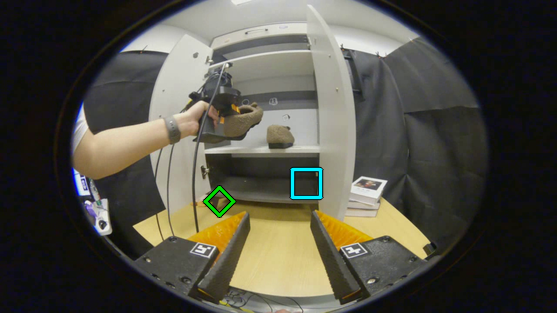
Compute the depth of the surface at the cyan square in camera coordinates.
0.618 metres.
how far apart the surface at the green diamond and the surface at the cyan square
0.455 metres.
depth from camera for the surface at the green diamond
0.659 metres.
